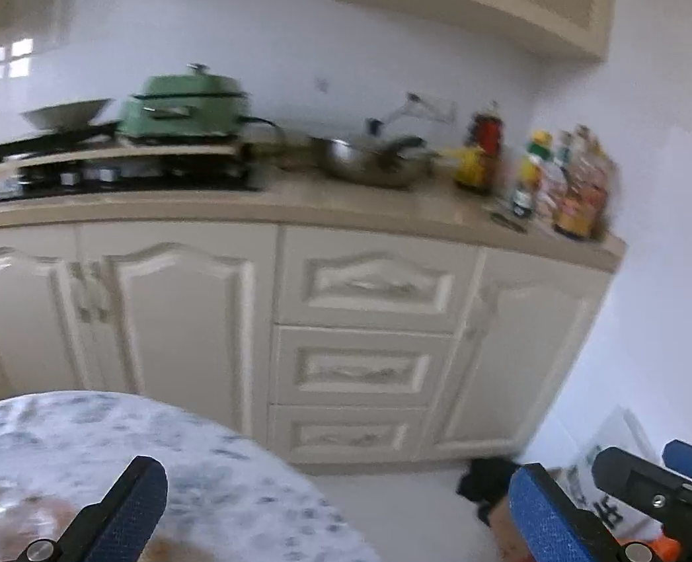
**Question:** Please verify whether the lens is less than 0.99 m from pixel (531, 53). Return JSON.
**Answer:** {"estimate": false}

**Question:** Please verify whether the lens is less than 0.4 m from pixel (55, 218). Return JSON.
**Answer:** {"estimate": false}

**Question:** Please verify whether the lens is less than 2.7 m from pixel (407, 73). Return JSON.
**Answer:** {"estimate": true}

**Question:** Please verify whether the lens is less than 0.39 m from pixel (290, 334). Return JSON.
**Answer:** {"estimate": false}

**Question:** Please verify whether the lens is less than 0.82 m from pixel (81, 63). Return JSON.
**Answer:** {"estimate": false}

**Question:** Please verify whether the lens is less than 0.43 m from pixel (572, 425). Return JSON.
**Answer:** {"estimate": false}

